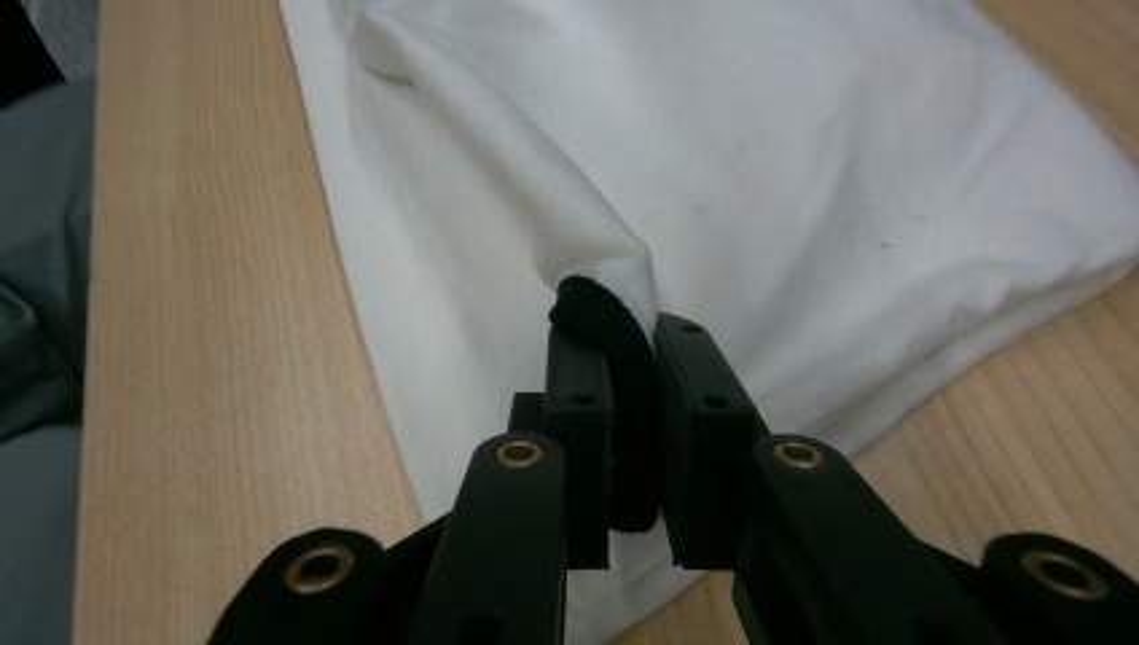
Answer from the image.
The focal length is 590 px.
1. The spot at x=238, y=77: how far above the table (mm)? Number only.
0
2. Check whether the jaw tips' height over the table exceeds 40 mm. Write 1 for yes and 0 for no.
0.
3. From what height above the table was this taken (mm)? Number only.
127
